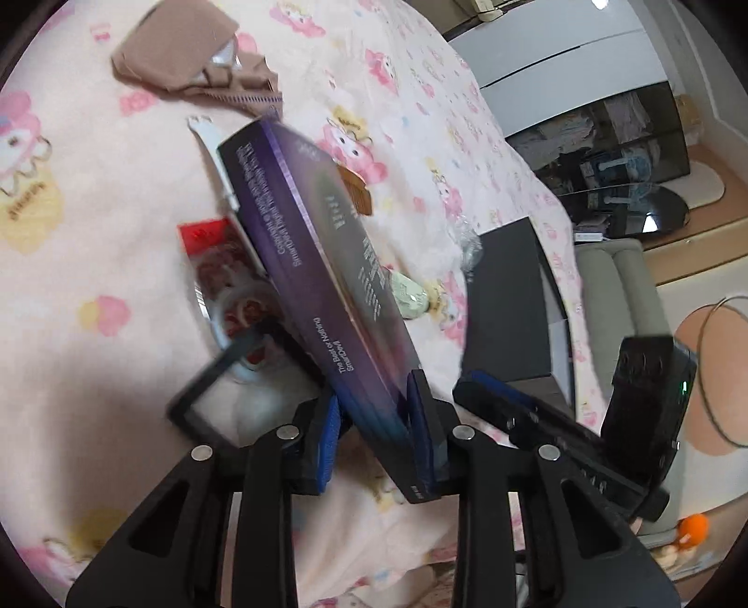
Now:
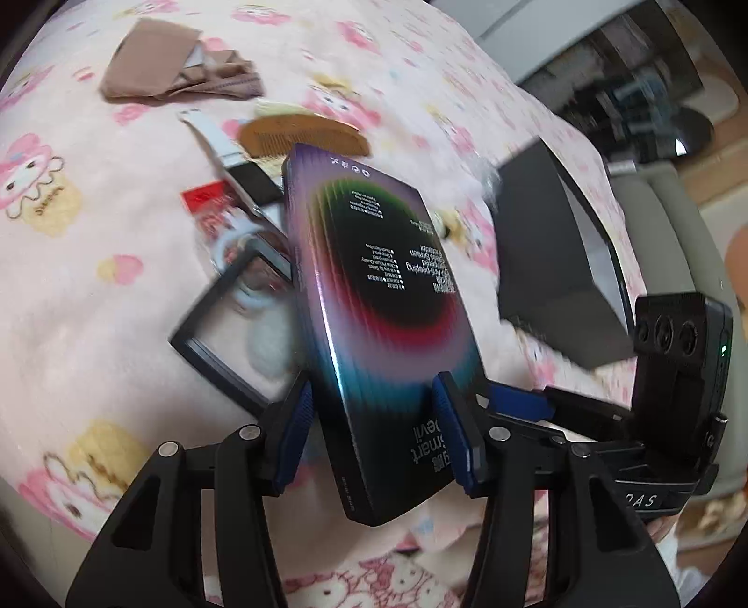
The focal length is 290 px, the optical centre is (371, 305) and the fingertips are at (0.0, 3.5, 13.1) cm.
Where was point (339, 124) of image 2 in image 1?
[348, 173]
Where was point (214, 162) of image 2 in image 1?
[218, 192]
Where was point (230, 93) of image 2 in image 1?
[248, 109]
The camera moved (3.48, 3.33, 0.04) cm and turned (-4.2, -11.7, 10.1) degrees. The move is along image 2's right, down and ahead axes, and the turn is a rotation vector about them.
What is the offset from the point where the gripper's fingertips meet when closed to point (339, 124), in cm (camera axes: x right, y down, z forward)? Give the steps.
In image 1: (348, 173)
Lens distortion: noticeable, but triangulation still works here
Corrected for the turn = (348, 173) rotated by (4.2, 11.7, -10.1) degrees = (382, 148)
Disparity in x = 382 - 339 = 43 px
Pixels from centre = 382 - 371 = 11 px
Depth = (focal length × move right - pixels from centre × move ahead) / disparity = (290 × 3.48 - 11 × 0.04) / 43 = (1009.2 - 0.44) / 43 = 1008.76 / 43 = 23.5 cm
Right of the camera ≈ -3.1 cm
Down from the camera ≈ -17.2 cm
Offset = (right, down, depth) - fingertips = (-3.1, -17.2, 23.5) - (0.0, 3.5, 13.1) = (-3.1, -20.7, 10.4) cm
If I closed now, would that point be between the fingertips? no
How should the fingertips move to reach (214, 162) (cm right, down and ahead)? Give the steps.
In image 1: (218, 192)
Lens distortion: too large to triangulate
Depth by eye ≈ 15.7 cm
Right of the camera ≈ -10.6 cm
Down from the camera ≈ -9.7 cm
Offset = (right, down, depth) - fingertips = (-10.6, -9.7, 15.7) - (0.0, 3.5, 13.1) = (-10.6, -13.2, 2.6) cm
If I closed now, would that point be between the fingertips? no
